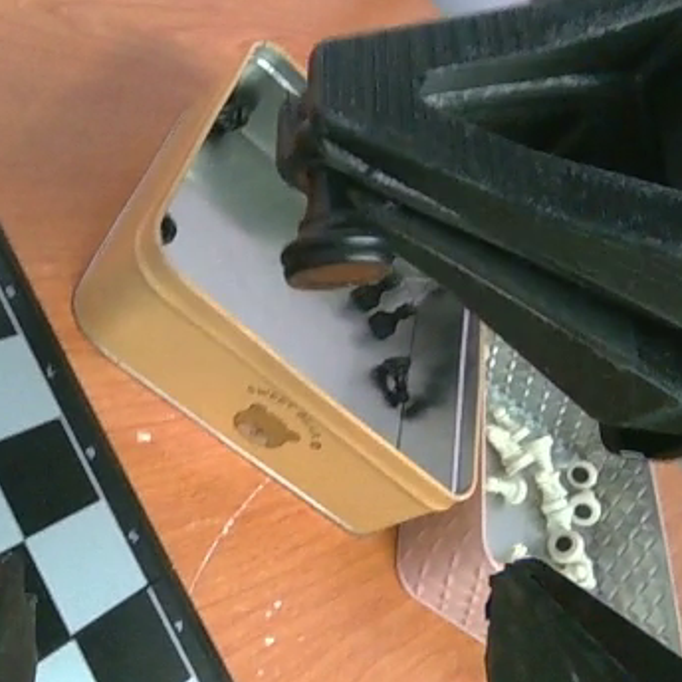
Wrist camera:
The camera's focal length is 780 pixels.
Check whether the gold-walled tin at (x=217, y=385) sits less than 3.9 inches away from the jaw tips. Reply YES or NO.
NO.
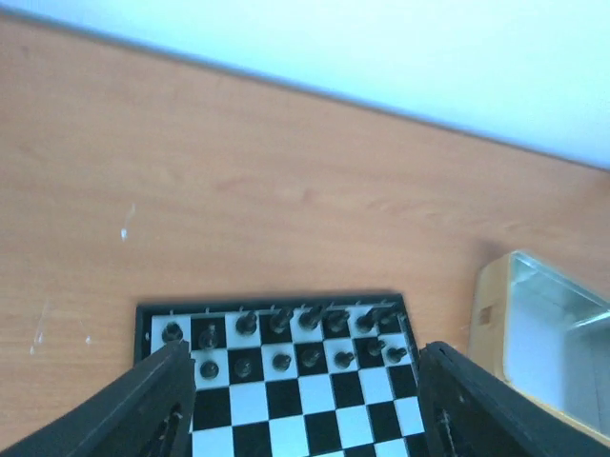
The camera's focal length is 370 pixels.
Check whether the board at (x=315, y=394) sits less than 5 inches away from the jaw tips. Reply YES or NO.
NO.
